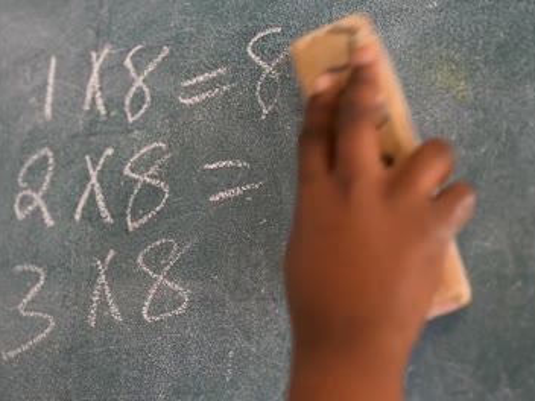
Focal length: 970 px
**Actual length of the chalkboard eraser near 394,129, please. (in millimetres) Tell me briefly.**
Lengthwise, the chalkboard eraser near 394,129 comes in at around 145 millimeters.

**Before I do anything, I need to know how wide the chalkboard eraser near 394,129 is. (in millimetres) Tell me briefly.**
The chalkboard eraser near 394,129 measures 47 millimeters across.

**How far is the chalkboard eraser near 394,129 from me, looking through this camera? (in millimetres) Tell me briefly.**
Along the camera's viewing axis, the chalkboard eraser near 394,129 is 438 millimeters out.

